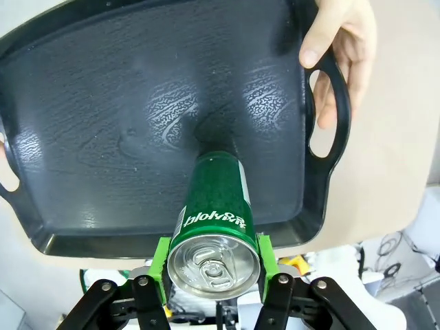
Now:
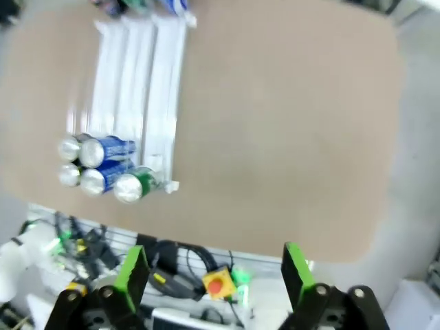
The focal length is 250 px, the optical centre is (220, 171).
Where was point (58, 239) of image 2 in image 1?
[124, 277]
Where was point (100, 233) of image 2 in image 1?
hidden
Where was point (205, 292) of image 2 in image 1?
hidden
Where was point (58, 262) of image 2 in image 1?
hidden
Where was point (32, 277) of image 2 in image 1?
[80, 286]
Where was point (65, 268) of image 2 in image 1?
hidden
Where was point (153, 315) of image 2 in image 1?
[238, 305]
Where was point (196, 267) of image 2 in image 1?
hidden
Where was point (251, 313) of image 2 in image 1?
hidden
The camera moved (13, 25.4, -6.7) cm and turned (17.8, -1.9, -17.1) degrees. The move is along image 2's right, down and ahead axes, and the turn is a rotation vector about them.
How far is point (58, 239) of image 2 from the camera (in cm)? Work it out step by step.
Match in image 1: (124, 277)
Lens distortion: too large to triangulate
Depth: about 75.4 cm
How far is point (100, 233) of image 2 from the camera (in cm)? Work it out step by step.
Match in image 1: hidden, so can't triangulate
Depth: about 75.1 cm
